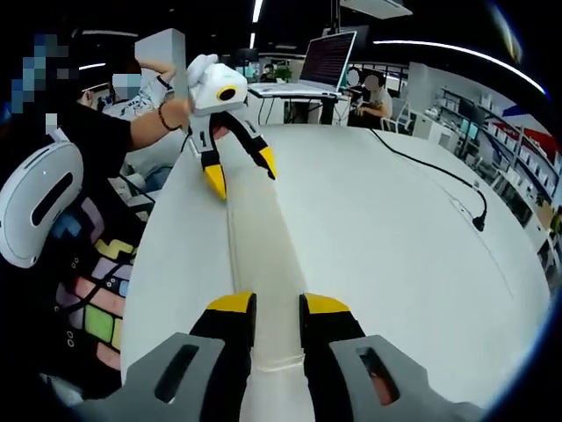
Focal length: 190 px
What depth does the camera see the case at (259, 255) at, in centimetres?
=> Looks like 17.6 centimetres.
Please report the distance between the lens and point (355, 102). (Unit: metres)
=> Depth: 2.109 metres.
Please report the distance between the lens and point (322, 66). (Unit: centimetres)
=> Estimated at 50.6 centimetres.
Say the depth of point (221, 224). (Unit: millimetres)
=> 216 millimetres from the camera.
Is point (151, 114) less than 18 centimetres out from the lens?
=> No.
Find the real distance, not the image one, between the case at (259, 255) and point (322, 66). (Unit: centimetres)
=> My estimate is 67.9 centimetres.
